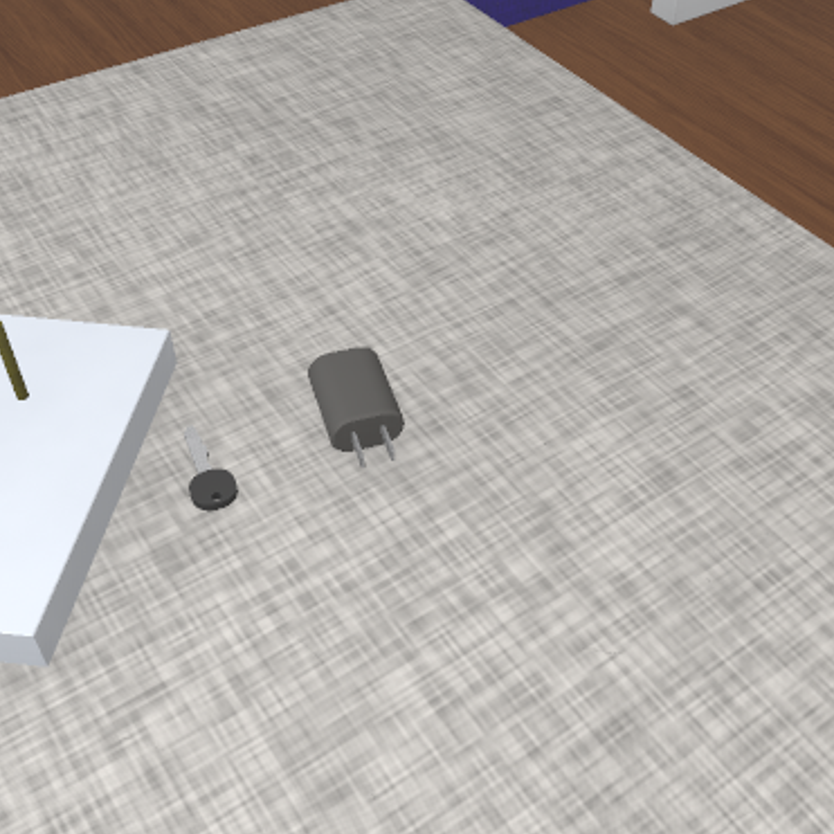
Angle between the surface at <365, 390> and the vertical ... 88 deg
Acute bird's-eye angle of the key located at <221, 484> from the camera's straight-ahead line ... 22 deg
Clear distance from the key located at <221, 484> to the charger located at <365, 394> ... 41mm
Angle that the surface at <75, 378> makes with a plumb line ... 90 deg
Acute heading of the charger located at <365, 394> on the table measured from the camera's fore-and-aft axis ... 17 deg
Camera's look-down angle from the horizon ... 46 deg
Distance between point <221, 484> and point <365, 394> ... 69mm
